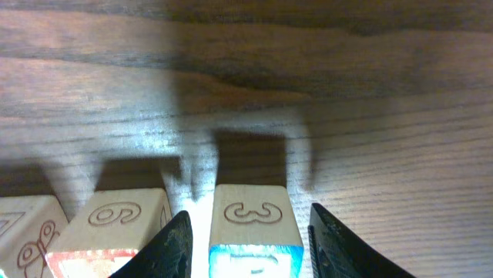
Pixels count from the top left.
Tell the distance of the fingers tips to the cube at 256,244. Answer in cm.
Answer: 1.8 cm
